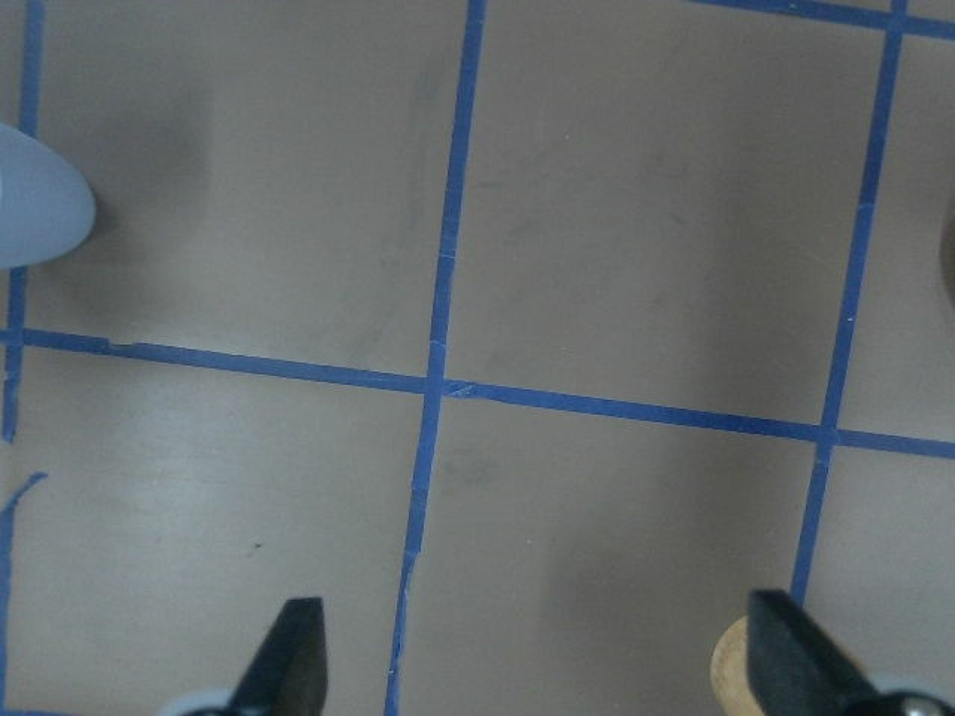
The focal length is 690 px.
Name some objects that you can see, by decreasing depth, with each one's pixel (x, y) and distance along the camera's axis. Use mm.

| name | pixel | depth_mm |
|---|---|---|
| brown round object | [728, 682] | 381 |
| light blue cup | [47, 208] | 335 |

